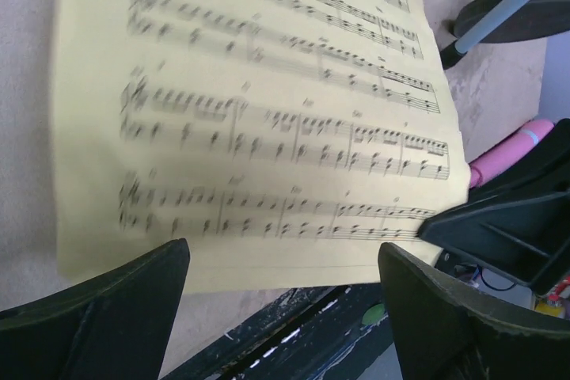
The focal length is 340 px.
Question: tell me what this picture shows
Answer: a cream page of sheet music sits among black gripper fingers, with a pink rounded object and other clutter off to the right.

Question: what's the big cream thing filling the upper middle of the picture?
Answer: it's a sheet of printed music.

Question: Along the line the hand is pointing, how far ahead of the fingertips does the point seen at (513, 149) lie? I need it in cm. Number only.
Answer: 27.5

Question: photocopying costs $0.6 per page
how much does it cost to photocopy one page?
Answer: $0.6

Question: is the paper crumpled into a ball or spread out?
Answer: it's spread out, with a bit of a curve to it.

